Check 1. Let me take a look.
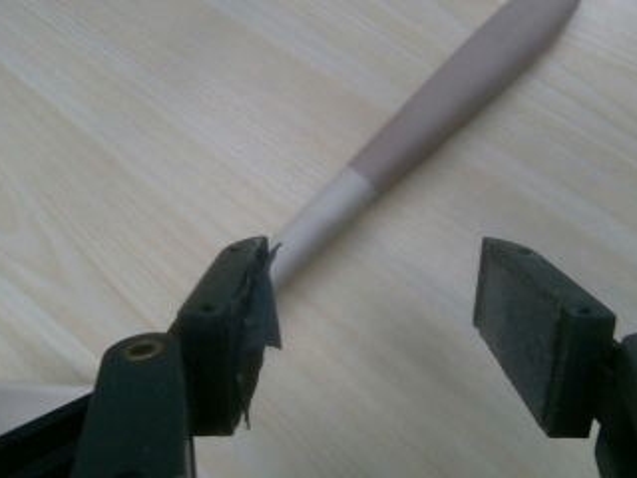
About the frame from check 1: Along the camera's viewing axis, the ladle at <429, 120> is 16.6 cm out.
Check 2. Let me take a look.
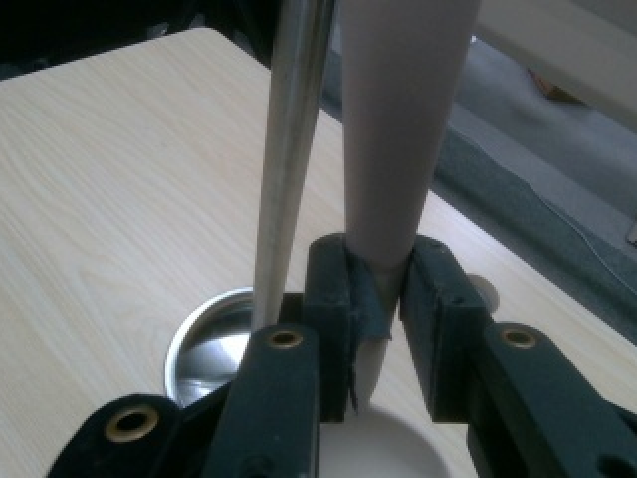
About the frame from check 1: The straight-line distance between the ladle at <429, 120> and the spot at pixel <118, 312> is 13.8 cm.
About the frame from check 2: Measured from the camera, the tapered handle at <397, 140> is 7.3 cm away.
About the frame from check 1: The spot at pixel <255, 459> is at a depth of 14.1 cm.
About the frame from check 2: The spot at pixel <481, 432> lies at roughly 7.3 cm from the camera.
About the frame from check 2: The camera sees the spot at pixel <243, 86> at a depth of 57.8 cm.
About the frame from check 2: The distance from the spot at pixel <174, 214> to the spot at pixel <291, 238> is 26.4 cm.
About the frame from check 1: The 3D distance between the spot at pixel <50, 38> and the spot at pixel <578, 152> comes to 24.0 cm.
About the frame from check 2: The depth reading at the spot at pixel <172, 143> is 49.2 cm.
